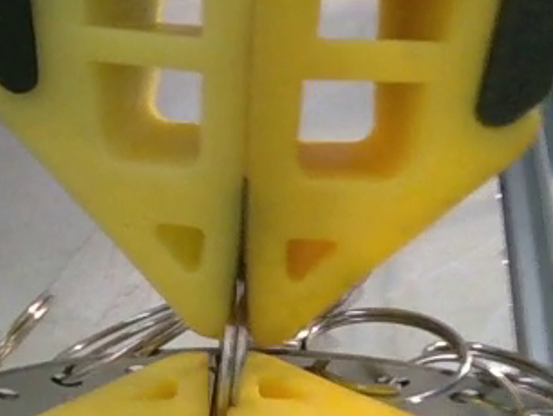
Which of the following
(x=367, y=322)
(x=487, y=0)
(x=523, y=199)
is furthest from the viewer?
(x=523, y=199)

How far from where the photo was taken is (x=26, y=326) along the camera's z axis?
0.260 m

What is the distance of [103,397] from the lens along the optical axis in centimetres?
7.9

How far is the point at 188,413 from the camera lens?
7.7 cm

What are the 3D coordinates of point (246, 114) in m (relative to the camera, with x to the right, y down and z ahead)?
(-0.003, -0.008, 0.063)

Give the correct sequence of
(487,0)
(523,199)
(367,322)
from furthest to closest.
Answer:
(523,199) → (367,322) → (487,0)

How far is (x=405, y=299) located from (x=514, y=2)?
0.231 metres

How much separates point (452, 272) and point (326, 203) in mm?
231

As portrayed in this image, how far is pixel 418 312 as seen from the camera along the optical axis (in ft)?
0.898

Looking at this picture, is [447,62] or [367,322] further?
[367,322]

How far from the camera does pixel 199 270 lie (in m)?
0.073

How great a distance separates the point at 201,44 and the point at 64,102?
14 mm

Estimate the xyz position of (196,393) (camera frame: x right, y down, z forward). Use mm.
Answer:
(-9, 20, 81)

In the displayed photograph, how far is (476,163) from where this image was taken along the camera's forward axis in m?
0.065

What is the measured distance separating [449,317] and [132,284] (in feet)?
0.394

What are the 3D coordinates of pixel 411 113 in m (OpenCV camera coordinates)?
(0.012, -0.009, 0.064)

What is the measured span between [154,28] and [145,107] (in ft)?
0.045

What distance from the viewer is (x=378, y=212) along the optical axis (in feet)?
0.223

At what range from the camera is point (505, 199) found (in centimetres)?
31.3

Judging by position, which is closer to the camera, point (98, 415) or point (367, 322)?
point (98, 415)

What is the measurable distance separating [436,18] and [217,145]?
0.022m

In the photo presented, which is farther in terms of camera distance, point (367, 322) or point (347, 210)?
point (367, 322)

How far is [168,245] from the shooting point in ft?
0.236
